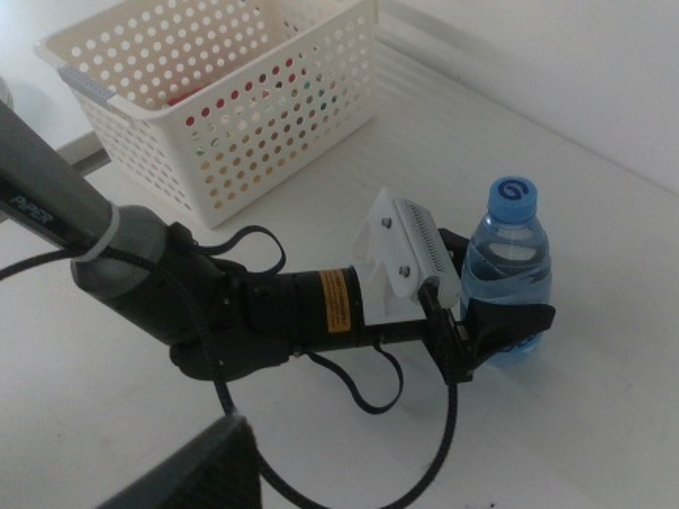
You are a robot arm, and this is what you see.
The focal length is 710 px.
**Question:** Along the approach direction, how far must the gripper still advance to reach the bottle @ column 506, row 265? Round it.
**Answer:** ~14 in

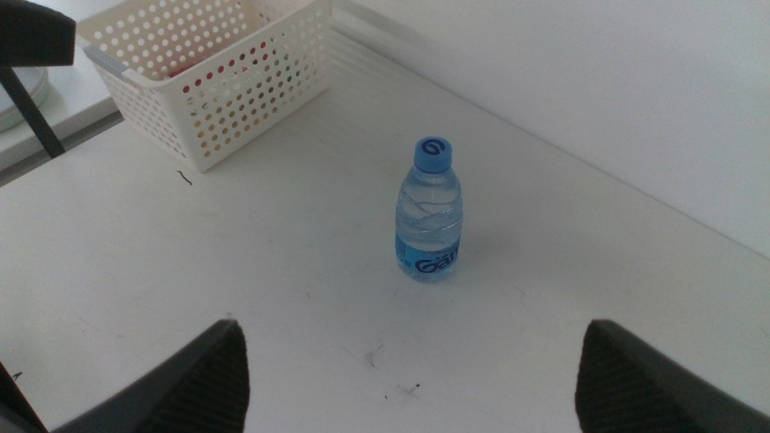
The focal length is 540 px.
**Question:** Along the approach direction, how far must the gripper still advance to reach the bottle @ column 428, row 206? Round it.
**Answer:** ~14 in

